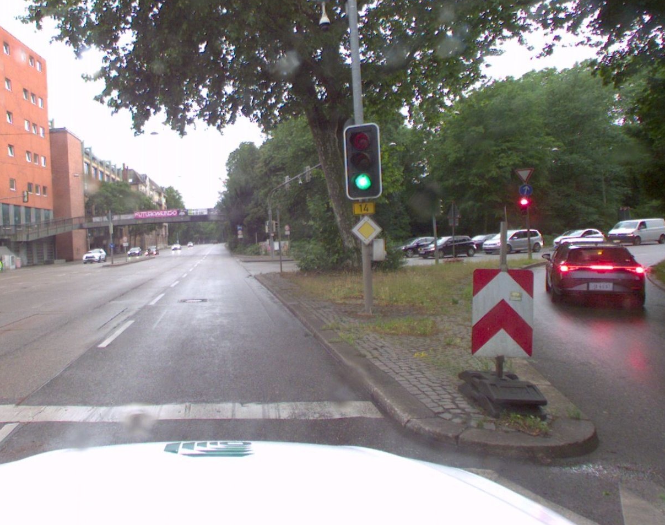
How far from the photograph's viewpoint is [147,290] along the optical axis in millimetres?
17128

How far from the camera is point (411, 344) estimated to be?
25.1 ft

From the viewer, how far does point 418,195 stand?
225 feet

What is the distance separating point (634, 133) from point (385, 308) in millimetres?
21748

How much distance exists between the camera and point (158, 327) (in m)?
9.40

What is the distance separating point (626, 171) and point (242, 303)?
1966cm

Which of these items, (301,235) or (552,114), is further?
(552,114)

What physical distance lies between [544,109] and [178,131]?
51.4m

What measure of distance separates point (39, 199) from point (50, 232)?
7235 mm

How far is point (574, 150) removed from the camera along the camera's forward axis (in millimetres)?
67910

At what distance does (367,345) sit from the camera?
7.51 m

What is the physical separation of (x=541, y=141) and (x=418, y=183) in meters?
14.1

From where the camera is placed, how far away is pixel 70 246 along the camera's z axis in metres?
71.2

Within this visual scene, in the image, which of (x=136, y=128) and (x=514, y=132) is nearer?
(x=136, y=128)

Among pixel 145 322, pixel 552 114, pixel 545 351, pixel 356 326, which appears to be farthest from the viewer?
pixel 552 114

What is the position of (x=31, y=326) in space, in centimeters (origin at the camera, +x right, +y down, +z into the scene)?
(-592, 129, 953)

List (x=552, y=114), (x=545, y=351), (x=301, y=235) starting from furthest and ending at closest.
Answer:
1. (x=552, y=114)
2. (x=301, y=235)
3. (x=545, y=351)

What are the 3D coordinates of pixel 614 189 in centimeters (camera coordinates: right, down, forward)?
(3214, -888, 7412)

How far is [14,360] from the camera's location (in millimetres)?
6537

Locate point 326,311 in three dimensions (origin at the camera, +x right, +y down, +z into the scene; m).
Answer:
(-0.22, 0.93, 10.65)

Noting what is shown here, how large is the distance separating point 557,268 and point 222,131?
1834 centimetres

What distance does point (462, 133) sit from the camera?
6047 cm
